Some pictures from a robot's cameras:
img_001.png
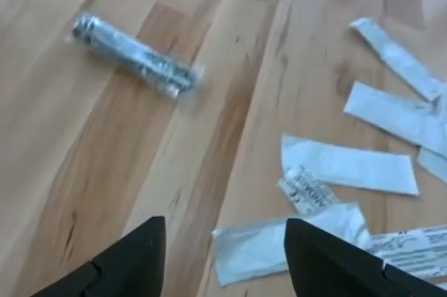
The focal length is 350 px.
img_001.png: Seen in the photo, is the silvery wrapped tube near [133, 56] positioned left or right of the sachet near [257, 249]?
Left.
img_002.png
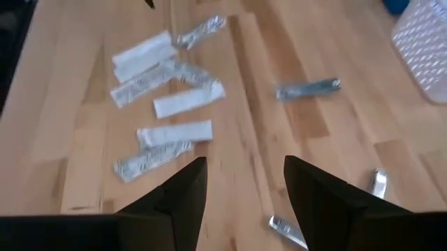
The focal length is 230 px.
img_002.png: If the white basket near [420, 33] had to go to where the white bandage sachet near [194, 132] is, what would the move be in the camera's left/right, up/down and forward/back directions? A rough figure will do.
Left 276 mm, down 121 mm, back 4 mm.
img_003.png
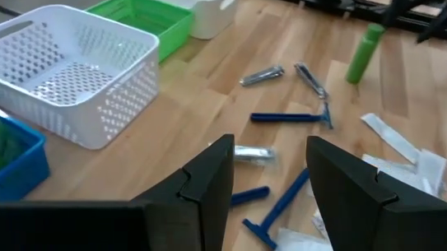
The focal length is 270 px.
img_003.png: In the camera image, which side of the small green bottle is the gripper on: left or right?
Left.
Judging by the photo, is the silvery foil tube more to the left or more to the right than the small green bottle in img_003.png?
Left.
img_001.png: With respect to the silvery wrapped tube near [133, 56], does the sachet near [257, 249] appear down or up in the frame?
Down.
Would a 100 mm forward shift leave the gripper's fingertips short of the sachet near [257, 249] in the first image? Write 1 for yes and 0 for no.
0
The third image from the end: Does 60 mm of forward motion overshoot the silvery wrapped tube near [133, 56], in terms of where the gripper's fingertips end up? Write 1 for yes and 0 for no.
0
